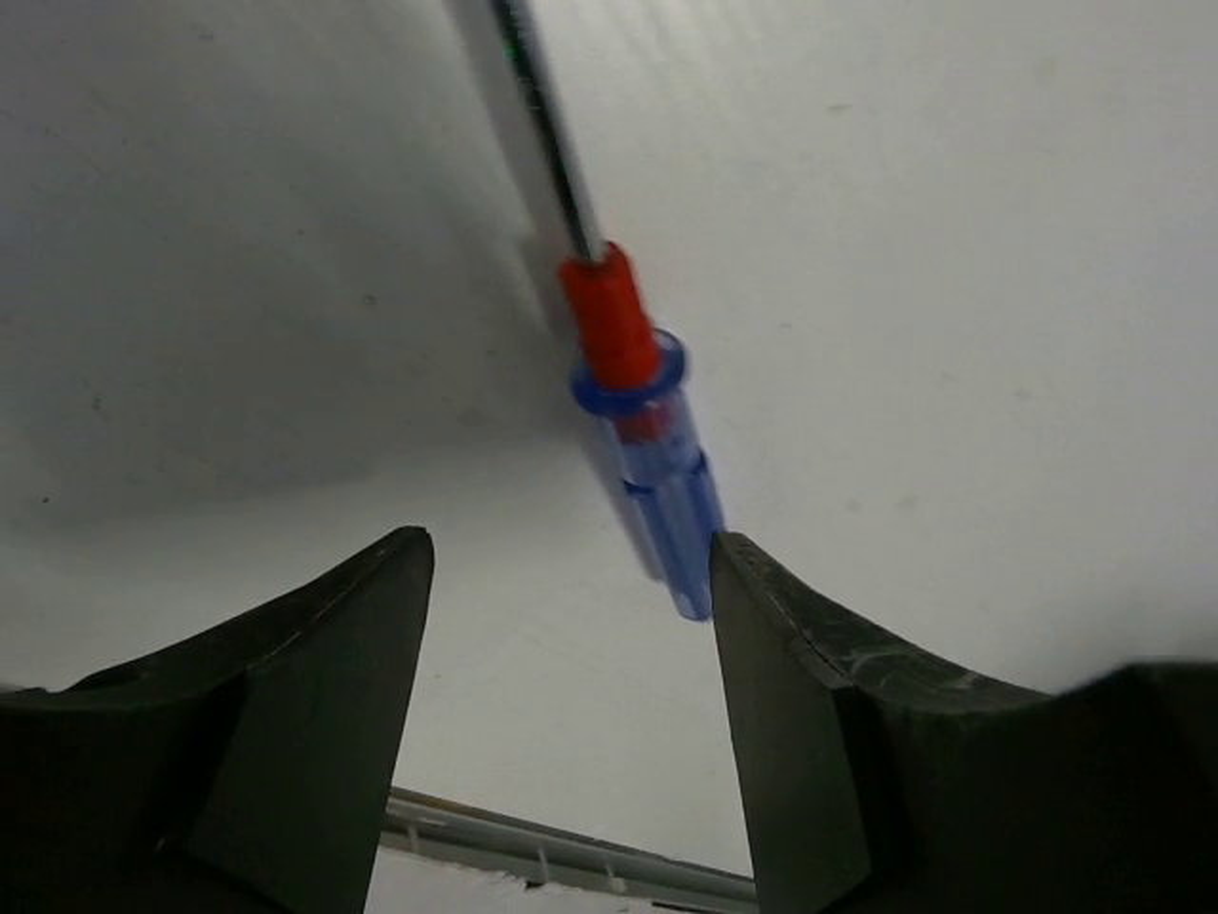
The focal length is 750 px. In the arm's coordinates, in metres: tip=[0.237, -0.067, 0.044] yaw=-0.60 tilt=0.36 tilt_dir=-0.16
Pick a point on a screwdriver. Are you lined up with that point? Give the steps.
Screwdriver: at (628, 376)
Going straight down, the gripper lands at: (526, 445)
Error right in the image: about 0.016 m
Error up in the image: about 0.030 m
Image right, in the arm's axes = (cos(yaw), sin(yaw)) = (cos(-0.60), sin(-0.60)) = (0.825, -0.565)
Image up, in the arm's axes = (-sin(yaw), cos(yaw)) = (0.565, 0.825)
Move = error right * image right + error up * image up = 0.016 * (0.825, -0.565) + 0.030 * (0.565, 0.825) = (0.030, 0.016) m
Target = tip + move = (0.237, -0.067) + (0.030, 0.016) = (0.267, -0.051) m
Length of the move = sqrt(0.030^2 + 0.016^2) = 0.034 m
Lined up (within 0.02 m)? 0.034 >= 0.02, so no
